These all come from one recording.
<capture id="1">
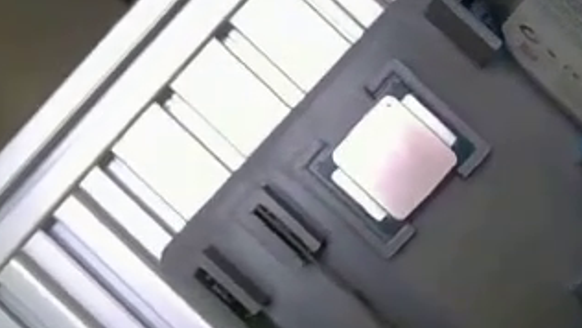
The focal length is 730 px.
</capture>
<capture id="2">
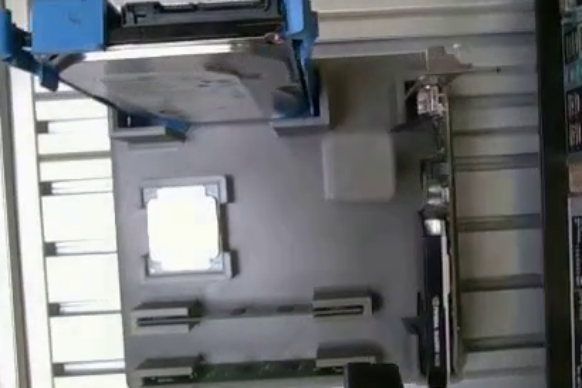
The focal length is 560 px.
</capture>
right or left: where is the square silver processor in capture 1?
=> right
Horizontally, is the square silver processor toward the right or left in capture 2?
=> left
